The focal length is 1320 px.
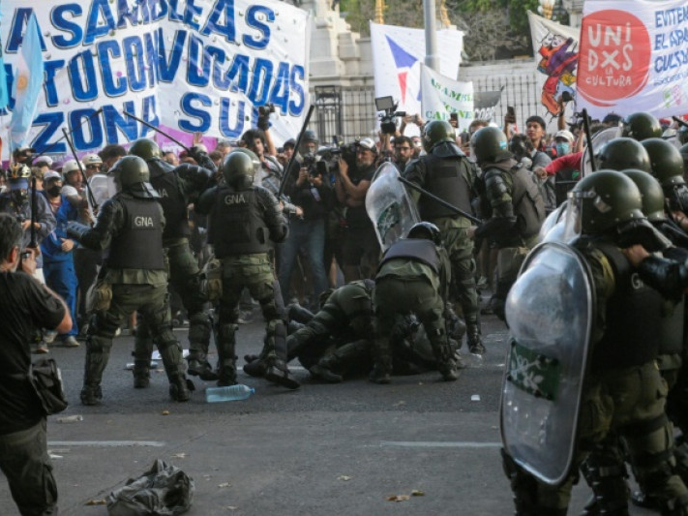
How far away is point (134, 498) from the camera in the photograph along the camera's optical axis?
21.9 feet

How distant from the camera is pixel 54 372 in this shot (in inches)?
220

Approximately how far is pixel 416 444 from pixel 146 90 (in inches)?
350

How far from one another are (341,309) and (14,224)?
521 cm

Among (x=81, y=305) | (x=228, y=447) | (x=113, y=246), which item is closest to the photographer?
(x=228, y=447)

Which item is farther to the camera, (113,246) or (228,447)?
(113,246)

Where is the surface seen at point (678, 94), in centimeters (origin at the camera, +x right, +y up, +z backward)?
(387, 189, -1530)

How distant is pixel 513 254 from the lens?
11253 millimetres

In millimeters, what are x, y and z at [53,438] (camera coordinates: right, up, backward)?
(-1969, -1221, -8940)

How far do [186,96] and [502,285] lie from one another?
6655mm

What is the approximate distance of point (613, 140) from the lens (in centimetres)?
683

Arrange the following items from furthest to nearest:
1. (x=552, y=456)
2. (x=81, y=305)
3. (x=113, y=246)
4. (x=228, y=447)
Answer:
(x=81, y=305) → (x=113, y=246) → (x=228, y=447) → (x=552, y=456)

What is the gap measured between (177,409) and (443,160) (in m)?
3.37

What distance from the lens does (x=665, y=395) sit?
536cm

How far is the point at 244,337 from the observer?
13470 mm

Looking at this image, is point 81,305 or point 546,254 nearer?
point 546,254

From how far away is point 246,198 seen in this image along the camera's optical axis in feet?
34.3

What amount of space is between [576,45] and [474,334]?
27.6ft

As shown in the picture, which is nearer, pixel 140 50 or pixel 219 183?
pixel 219 183

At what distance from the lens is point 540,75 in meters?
19.8

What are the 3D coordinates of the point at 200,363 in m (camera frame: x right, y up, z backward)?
(-1.18, -0.87, -10.84)

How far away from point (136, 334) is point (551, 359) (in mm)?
6195

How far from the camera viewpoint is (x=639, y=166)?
6624 millimetres
